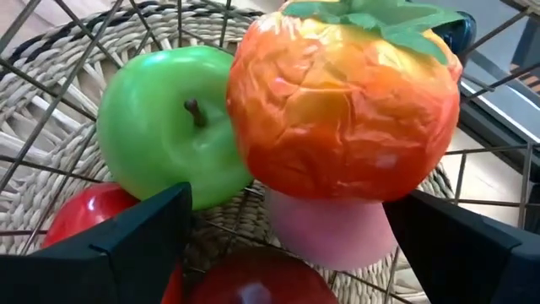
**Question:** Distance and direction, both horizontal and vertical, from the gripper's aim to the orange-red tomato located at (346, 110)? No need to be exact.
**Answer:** Right 1 centimetre, up 4 centimetres

